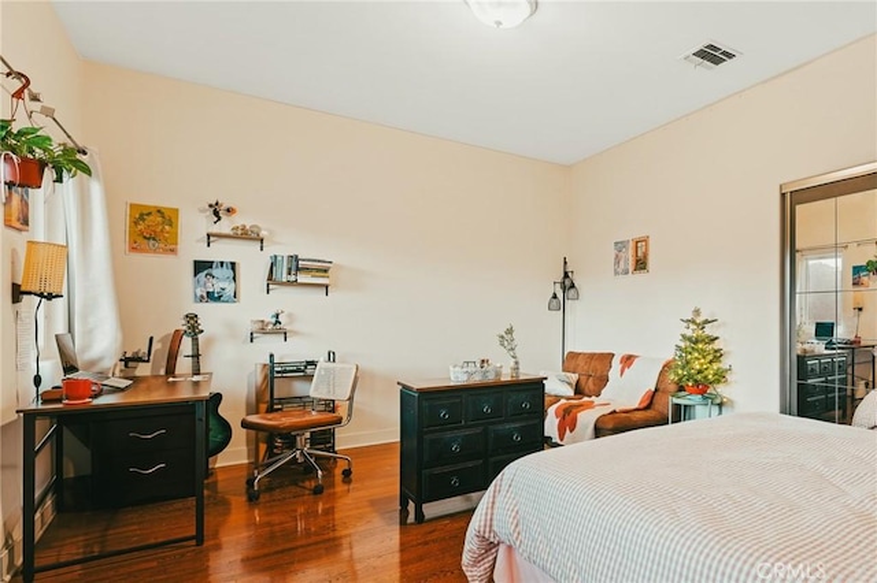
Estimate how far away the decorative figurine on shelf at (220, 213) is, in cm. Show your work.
Edge pixels: (212, 220), (237, 210)
Physical span ~ 21.7 cm
Span in pixels = sqrt((237 - 212)**2 + (220 - 210)**2) = 27 px
Focal length ~ 470 px
Depth = focal length * physical span / span in pixels = 470 * 21.7 / 27 = 377.7 cm
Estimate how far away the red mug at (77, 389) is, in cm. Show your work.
Edge pixels: (62, 390), (92, 390)
Physical span ~ 14.1 cm
Span in pixels = 92 - 62 = 30 px
Depth = focal length * physical span / span in pixels = 470 * 14.1 / 30 = 220.9 cm
